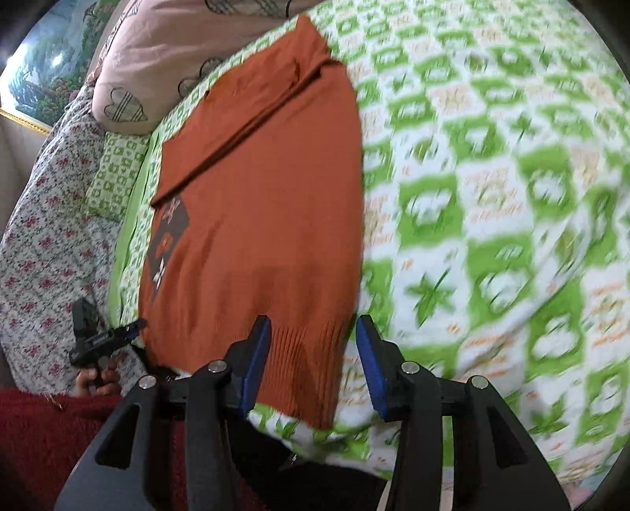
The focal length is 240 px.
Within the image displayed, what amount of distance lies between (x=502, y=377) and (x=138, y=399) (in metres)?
0.155

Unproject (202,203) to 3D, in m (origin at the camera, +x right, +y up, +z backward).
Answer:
(-0.159, 0.081, -0.317)

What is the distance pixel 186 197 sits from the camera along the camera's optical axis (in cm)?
36.5

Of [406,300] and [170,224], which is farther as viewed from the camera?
[170,224]

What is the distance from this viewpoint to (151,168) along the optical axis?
22.70 inches

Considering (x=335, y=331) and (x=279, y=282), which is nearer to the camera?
(x=335, y=331)

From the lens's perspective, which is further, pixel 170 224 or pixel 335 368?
pixel 170 224

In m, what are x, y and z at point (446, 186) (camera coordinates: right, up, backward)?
(0.077, 0.042, -0.119)

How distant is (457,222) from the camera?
11.3 cm

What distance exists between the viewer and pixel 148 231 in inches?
18.04

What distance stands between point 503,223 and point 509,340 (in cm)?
6.0

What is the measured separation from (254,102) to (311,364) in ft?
1.162

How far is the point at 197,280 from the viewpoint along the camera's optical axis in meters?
0.263

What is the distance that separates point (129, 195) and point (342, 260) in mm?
925

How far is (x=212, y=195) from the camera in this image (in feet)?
1.002

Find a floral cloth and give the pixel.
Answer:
(43, 220)

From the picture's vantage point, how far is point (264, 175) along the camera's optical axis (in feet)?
0.771

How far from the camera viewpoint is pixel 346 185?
0.161m

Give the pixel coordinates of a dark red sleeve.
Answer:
[39, 432]
